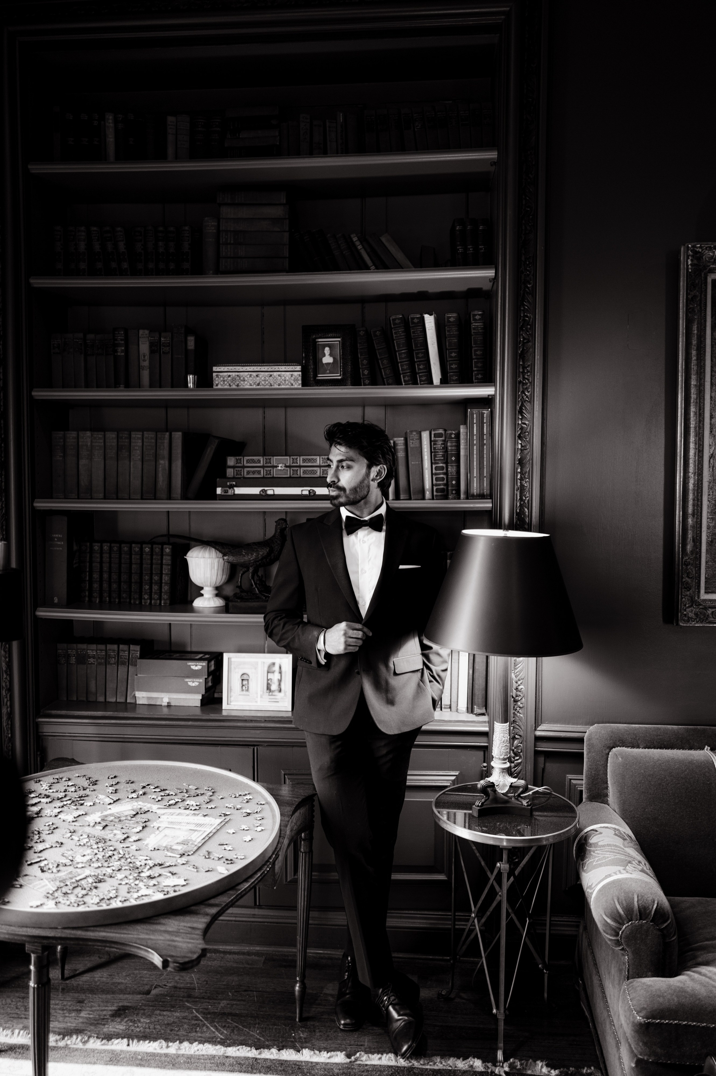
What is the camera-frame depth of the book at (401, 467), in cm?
288.3
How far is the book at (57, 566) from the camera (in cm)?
304.8
